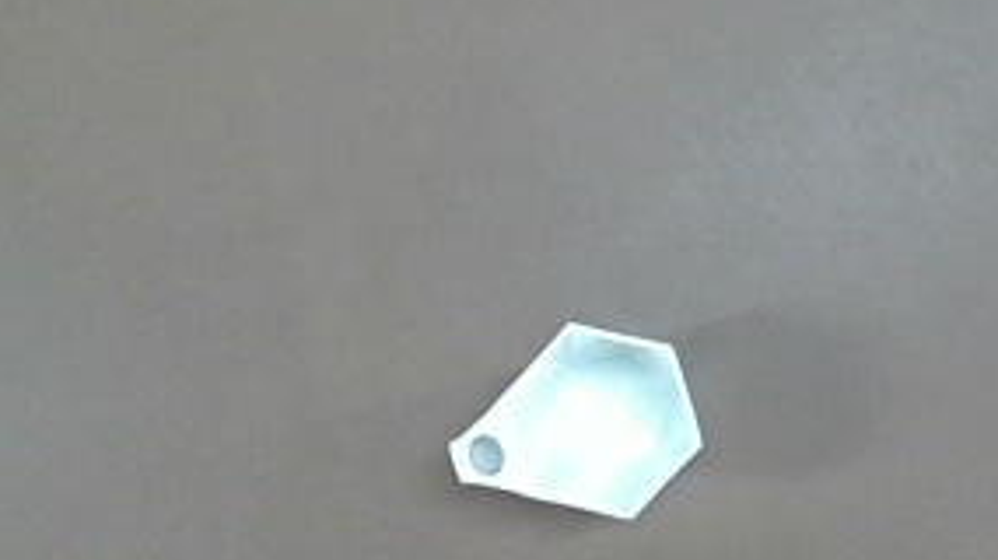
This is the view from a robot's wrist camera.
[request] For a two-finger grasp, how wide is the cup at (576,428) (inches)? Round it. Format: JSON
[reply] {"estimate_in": 4}
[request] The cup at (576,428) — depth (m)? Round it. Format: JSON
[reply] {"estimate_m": 0.62}
